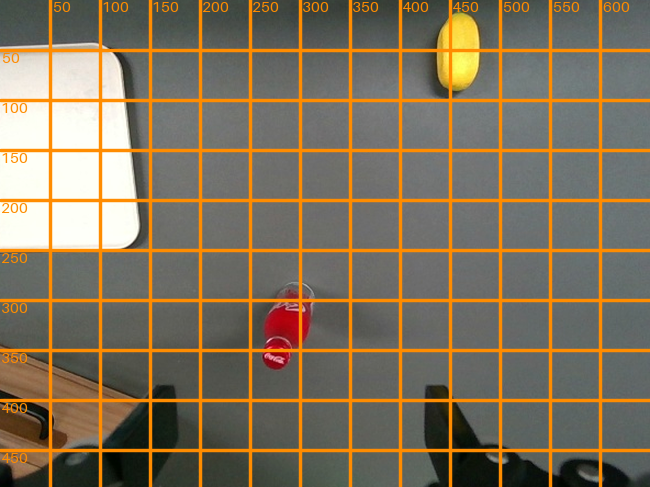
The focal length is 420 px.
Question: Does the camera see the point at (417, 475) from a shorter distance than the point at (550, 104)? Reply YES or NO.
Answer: NO.

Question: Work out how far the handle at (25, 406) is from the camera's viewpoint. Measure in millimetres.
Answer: 500 millimetres.

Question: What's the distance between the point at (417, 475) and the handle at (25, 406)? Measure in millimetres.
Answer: 555 millimetres.

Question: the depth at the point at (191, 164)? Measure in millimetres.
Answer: 572 millimetres.

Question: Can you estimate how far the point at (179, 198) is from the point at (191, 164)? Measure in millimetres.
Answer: 50 millimetres.

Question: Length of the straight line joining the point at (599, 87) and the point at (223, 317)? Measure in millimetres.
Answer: 595 millimetres.

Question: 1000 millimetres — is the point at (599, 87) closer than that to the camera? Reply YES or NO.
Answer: YES.

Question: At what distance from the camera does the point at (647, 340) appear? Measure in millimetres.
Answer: 609 millimetres.

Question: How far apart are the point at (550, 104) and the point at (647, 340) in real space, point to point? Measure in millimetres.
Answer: 371 millimetres.

